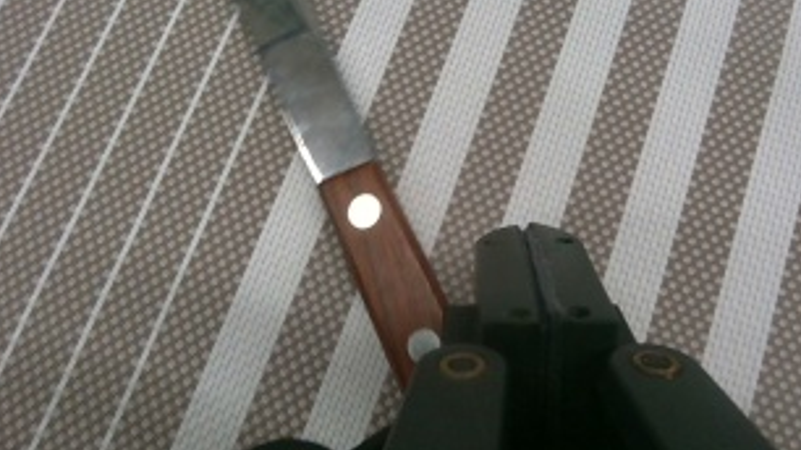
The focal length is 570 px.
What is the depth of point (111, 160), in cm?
11.5
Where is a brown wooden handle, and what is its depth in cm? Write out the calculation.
Position in the image: (391, 273)
Opposite edges: (357, 286), (425, 258)
Apparent span = √((425 - 357)² + (286 - 258)²) = 74 px
Physical span ≈ 1.3 cm
Distance = focal length · physical span / apparent span = 570 · 1.3 / 74 = 10.0 cm
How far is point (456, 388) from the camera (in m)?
0.064
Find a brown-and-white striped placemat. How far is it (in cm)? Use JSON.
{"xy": [634, 90], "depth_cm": 11.9}
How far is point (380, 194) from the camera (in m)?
0.106
